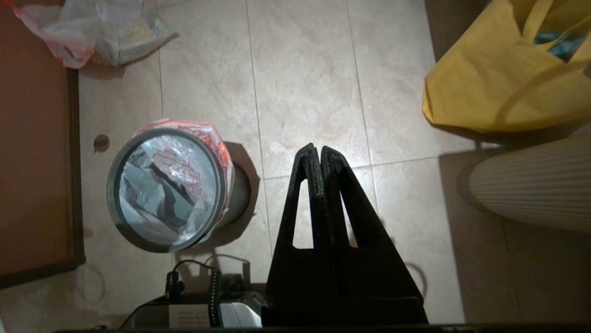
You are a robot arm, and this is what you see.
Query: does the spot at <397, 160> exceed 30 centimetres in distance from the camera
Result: yes
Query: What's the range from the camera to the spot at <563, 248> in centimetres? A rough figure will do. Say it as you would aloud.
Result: seventy-three centimetres
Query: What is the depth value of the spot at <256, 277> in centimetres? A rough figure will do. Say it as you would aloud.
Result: eighty-four centimetres
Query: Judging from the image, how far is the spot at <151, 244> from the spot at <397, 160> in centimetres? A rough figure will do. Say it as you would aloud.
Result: sixty-three centimetres
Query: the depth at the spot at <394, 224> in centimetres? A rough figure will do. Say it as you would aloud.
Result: eighty centimetres
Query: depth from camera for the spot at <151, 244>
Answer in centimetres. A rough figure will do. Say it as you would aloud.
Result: sixty centimetres
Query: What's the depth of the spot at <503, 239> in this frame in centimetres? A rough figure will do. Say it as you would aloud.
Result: seventy-five centimetres
